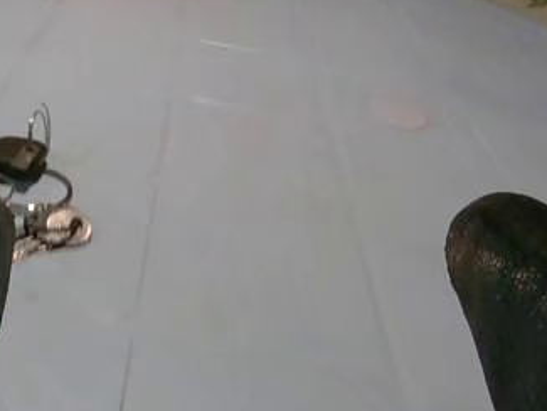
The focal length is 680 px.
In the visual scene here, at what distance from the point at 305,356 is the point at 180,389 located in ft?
0.189

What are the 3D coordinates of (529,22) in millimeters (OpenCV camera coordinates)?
(313, -227, 884)

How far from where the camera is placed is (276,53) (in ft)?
1.845

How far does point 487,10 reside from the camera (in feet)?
2.893

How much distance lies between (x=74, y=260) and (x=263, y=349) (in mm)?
93

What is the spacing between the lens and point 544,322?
0.084 meters

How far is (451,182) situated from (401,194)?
45 millimetres

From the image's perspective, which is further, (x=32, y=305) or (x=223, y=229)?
(x=223, y=229)

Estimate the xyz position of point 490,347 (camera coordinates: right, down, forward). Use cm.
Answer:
(2.9, 1.9, 9.7)

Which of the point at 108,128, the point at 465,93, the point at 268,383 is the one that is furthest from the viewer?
the point at 465,93

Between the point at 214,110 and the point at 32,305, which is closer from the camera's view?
the point at 32,305

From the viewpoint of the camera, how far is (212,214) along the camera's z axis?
1.155 feet

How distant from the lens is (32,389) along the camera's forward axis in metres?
0.236

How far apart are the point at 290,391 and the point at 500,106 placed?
0.380m

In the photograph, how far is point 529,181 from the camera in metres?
0.470

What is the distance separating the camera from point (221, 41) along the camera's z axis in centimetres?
55.9

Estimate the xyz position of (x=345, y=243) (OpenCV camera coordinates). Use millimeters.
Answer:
(36, 19, 360)

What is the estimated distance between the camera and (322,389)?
27.2 cm

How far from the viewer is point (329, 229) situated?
366 mm

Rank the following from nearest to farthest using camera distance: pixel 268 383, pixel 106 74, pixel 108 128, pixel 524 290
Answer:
pixel 524 290
pixel 268 383
pixel 108 128
pixel 106 74

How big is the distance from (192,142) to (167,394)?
7.61 inches

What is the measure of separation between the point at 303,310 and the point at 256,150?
13.8 cm

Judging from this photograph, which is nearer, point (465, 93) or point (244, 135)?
point (244, 135)
